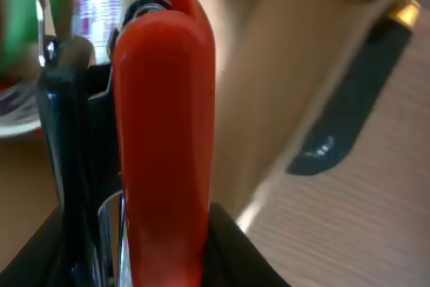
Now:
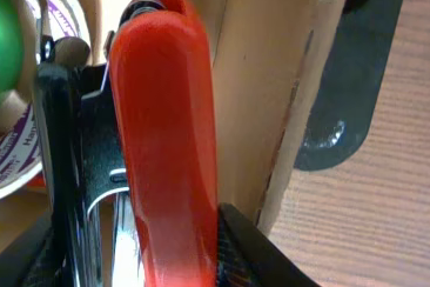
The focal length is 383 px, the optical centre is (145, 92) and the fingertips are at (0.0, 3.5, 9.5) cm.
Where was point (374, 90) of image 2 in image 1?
[363, 116]
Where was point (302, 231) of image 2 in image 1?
[270, 229]
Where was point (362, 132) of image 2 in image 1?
[344, 150]
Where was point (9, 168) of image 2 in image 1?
[31, 109]
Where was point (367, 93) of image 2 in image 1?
[356, 117]
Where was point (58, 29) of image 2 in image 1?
out of view
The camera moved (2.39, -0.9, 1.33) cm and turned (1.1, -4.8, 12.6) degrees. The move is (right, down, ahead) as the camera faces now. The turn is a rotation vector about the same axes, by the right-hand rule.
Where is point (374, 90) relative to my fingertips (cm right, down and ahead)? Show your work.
Match in image 1: (363, 116)
Lens distortion: small
Without the rotation = (363, 116) rotated by (-1.1, 4.8, -12.6) degrees = (408, 70)
Disparity in x = 408 - 374 = 34 px
Pixels from centre = 408 - 145 = 263 px
Depth = (focal length * move right - pixels from centre * move ahead) / disparity = (383 * 2.39 - 263 * 1.33) / 34 = (915.37 - 349.79) / 34 = 565.58 / 34 = 16.6 cm
Right of the camera = (x - centre x) * depth / focal length = (374 - 145) * 16.6 / 383 = 9.9 cm
Down from the camera = (y - centre y) * depth / focal length = (90 - 92) * 16.6 / 383 = -0.1 cm
From the fingertips = (right, down, depth) - fingertips = (9.9, -0.1, 16.6) - (0.0, 3.5, 9.5) = (9.9, -3.6, 7.1) cm
Would closing now pinch that exact spot? no
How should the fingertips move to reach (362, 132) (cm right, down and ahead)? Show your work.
Match in image 1: (344, 150)
Lens distortion: small
Without the rotation = (344, 150) rotated by (-1.1, 4.8, -12.6) degrees = (396, 110)
Disparity in x = 396 - 362 = 34 px
Pixels from centre = 396 - 145 = 251 px
Depth = (focal length * move right - pixels from centre * move ahead) / disparity = (383 * 2.39 - 251 * 1.33) / 34 = (915.37 - 333.83) / 34 = 581.54 / 34 = 17.1 cm
Right of the camera = (x - centre x) * depth / focal length = (362 - 145) * 17.1 / 383 = 9.7 cm
Down from the camera = (y - centre y) * depth / focal length = (132 - 92) * 17.1 / 383 = 1.8 cm
From the fingertips = (right, down, depth) - fingertips = (9.7, 1.8, 17.1) - (0.0, 3.5, 9.5) = (9.7, -1.7, 7.6) cm
Would closing now pinch that exact spot? no
